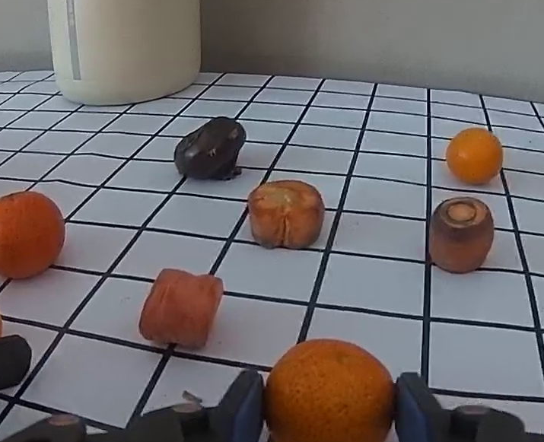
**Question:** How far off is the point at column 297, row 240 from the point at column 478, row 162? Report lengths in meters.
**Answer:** 0.122 meters

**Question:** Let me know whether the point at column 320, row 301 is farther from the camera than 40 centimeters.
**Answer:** No

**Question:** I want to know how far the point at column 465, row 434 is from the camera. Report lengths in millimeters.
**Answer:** 93 millimeters from the camera.

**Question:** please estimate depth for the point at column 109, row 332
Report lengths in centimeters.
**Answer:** 21.5 centimeters.

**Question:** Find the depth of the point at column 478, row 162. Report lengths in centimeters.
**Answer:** 30.7 centimeters, roughly.

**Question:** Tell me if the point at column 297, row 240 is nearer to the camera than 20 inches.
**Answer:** Yes

